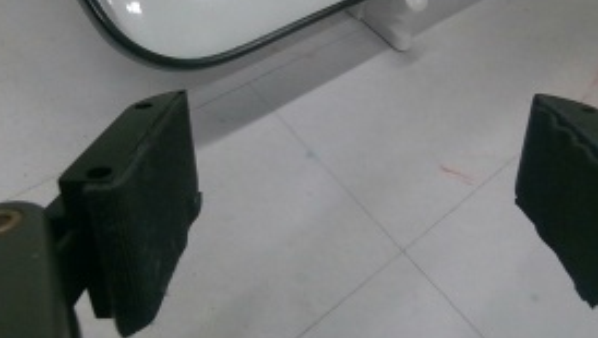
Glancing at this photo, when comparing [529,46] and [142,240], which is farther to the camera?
[529,46]

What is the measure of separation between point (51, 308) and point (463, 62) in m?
0.202

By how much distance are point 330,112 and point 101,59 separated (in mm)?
95

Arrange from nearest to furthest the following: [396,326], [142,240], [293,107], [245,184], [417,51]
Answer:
[142,240] < [396,326] < [245,184] < [293,107] < [417,51]

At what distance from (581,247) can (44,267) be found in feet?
0.296

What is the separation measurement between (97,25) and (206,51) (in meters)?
0.033

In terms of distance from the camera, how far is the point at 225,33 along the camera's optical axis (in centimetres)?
16.1

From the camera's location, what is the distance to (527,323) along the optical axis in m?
0.150

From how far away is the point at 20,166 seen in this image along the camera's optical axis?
166mm

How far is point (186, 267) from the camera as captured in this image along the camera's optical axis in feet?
0.498

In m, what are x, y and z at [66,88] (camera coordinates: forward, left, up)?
(0.187, 0.089, 0.031)

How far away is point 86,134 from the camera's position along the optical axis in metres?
0.176

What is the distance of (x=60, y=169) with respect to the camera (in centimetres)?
16.7

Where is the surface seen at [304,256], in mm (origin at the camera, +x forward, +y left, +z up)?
(157, -2, -29)

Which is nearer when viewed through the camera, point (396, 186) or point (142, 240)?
point (142, 240)

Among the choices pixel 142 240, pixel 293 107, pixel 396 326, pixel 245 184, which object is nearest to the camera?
pixel 142 240

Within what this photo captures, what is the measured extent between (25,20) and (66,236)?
0.164m

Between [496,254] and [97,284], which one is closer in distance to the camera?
[97,284]

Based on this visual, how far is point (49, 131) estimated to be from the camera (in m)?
0.175

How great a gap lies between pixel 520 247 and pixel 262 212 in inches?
3.67

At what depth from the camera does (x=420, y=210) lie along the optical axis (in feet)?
0.560

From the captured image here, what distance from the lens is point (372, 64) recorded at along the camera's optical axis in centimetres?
21.0

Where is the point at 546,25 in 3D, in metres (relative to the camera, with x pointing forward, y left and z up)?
(0.239, -0.130, 0.076)
